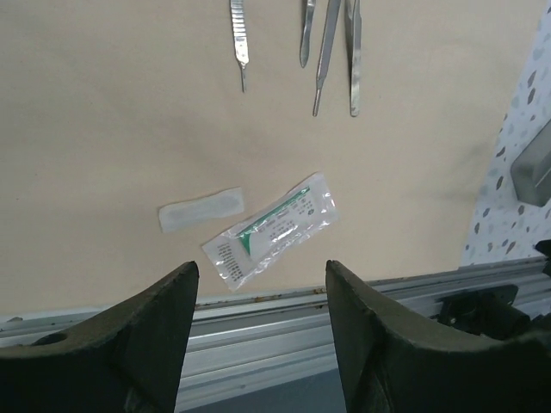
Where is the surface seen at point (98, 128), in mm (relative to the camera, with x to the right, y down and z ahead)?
(-121, -54, 221)

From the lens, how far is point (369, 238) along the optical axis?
37.7 cm

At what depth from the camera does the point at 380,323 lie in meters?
0.079

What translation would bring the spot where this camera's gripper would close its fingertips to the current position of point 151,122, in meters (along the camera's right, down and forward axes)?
(-0.083, -0.086, 0.087)

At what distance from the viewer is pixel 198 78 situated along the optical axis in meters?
0.240

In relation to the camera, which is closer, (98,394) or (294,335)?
(98,394)

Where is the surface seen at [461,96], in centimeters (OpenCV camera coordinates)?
(20.1, -12.5, 37.0)

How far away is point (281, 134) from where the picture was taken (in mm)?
284

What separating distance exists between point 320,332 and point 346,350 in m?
0.308

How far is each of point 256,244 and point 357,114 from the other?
6.04 inches

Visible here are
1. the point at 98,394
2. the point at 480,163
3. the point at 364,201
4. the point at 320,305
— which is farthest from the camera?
the point at 480,163

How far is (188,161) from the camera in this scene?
25.6 centimetres

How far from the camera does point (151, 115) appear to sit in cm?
23.4

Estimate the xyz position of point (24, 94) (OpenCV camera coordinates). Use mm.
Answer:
(-153, -69, 198)

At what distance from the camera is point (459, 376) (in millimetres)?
48

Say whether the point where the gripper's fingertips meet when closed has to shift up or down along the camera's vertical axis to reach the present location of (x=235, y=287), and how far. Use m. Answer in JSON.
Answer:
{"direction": "down", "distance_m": 0.049}

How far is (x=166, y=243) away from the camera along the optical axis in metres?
0.268

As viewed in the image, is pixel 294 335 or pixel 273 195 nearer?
pixel 273 195

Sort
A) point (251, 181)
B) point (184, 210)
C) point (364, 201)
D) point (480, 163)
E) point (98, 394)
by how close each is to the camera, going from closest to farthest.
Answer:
point (98, 394), point (184, 210), point (251, 181), point (364, 201), point (480, 163)

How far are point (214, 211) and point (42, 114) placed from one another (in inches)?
5.23

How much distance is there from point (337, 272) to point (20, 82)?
212 mm

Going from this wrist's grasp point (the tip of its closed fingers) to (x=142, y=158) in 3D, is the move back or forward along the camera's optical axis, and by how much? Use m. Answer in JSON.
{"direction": "forward", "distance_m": 0.092}

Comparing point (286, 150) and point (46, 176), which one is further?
point (286, 150)

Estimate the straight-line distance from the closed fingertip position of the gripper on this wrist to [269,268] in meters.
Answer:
0.178

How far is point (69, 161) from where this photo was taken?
8.66 inches

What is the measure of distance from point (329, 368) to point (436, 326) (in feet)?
1.275

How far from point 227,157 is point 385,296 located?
0.643 ft
